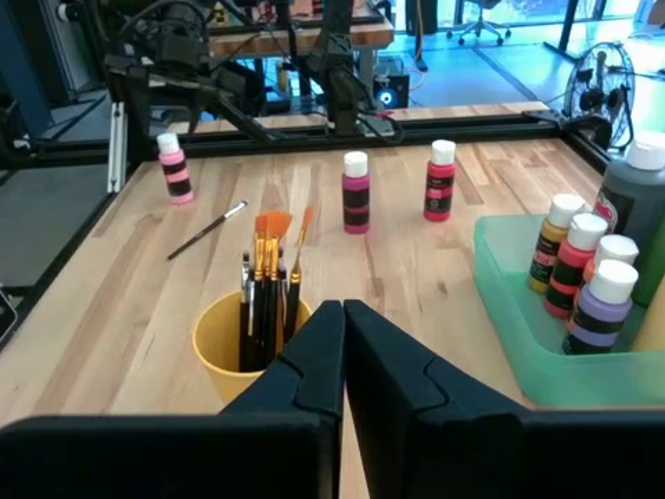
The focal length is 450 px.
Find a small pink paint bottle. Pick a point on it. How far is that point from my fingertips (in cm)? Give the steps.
Where the fingertips would meet: pixel (351, 321), depth: about 10.9 cm
Small pink paint bottle: pixel (173, 161), depth: about 62.5 cm
Ahead = object depth - fingertip depth = 62.5 - 10.9 = 51.6 cm
Right of the fingertips: about -19.7 cm
Down from the fingertips: about -13.4 cm
Total distance = sqrt(ahead^2 + right^2 + down^2) = sqrt(51.6^2 + (-19.7)^2 + (-13.4)^2) = 56.8 cm
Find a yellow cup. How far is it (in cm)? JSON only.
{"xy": [216, 327], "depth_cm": 32.2}
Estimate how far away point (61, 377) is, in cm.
40.5
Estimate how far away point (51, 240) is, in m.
2.154
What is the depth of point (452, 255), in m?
0.512
